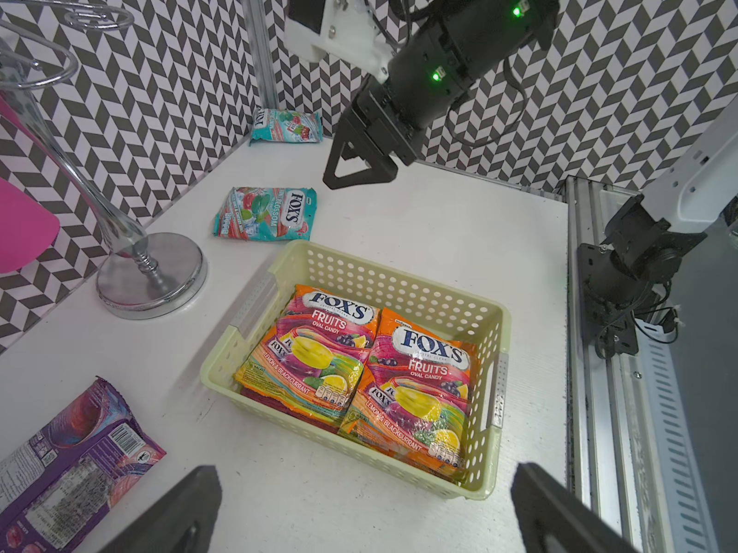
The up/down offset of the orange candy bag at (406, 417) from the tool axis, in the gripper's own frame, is 15 centimeters down.
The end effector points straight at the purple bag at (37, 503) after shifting 30 centimeters left and 21 centimeters down.
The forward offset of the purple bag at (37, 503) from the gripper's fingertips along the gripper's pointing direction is 12 centimeters.
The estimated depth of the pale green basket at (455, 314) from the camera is 40 centimeters.
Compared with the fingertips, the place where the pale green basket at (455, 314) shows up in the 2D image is higher.
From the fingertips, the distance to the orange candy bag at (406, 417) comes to 23 centimeters.
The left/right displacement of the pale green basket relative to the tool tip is 14 centimeters right.
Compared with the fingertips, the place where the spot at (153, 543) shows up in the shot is lower.
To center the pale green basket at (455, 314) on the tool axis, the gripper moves 14 centimeters right and 11 centimeters down.
